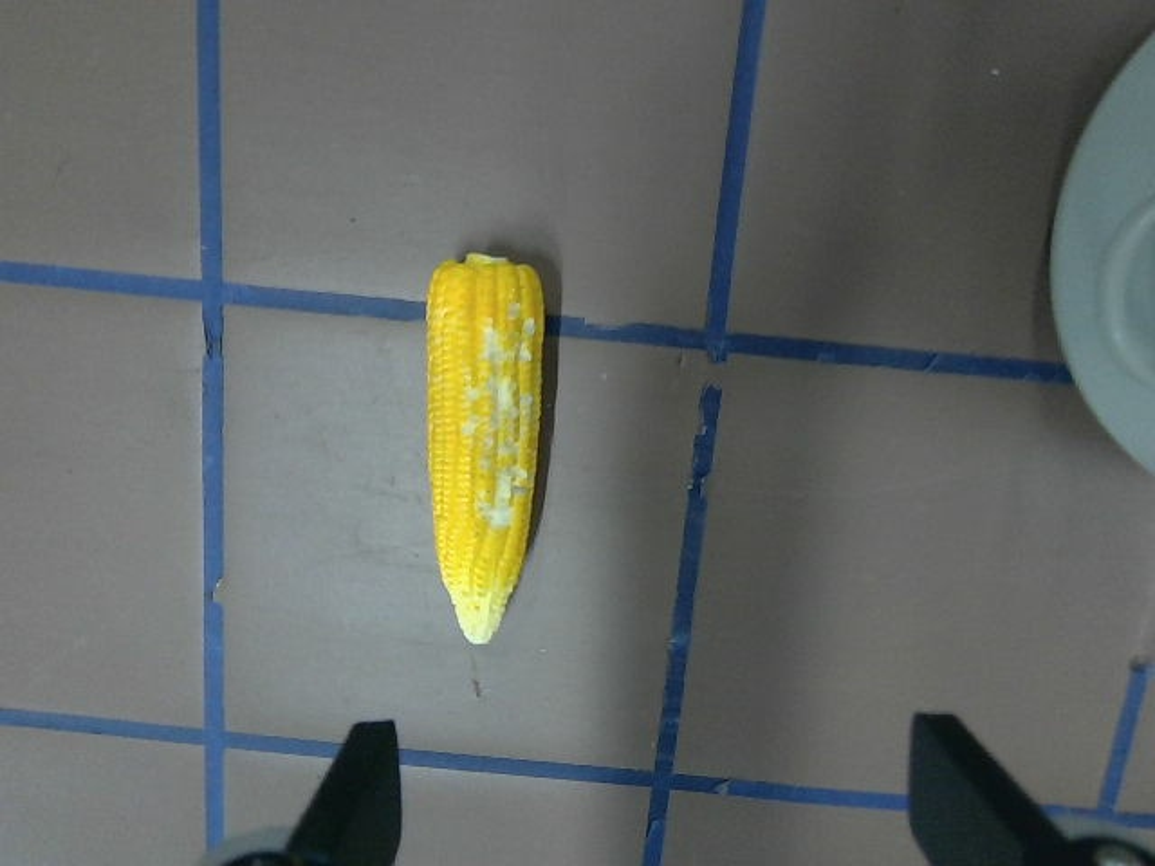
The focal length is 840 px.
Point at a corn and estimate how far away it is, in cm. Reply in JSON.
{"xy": [482, 311], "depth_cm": 34.8}
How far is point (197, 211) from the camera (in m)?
0.386
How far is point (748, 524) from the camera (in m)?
0.417
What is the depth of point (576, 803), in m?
0.454
